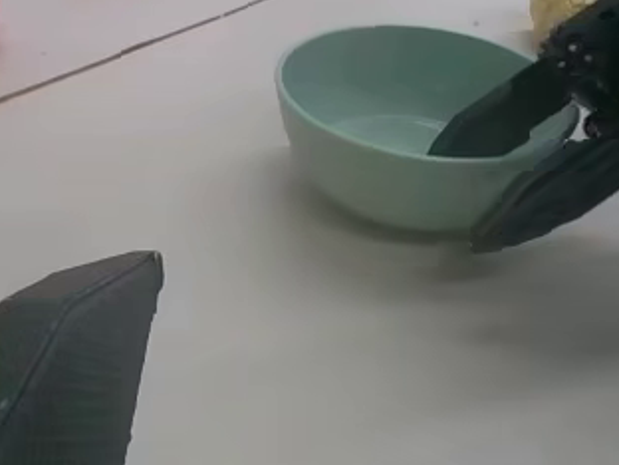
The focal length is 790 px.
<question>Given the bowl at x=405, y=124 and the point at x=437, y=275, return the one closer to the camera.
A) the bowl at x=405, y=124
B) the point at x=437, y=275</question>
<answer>B) the point at x=437, y=275</answer>
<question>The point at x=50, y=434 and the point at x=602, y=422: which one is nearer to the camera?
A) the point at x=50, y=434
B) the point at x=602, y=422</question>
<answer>A) the point at x=50, y=434</answer>
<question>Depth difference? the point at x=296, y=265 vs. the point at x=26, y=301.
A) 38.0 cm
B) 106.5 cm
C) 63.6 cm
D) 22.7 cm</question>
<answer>D) 22.7 cm</answer>
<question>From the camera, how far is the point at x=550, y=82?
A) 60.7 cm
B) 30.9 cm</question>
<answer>B) 30.9 cm</answer>
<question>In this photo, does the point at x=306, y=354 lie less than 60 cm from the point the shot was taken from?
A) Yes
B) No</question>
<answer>A) Yes</answer>
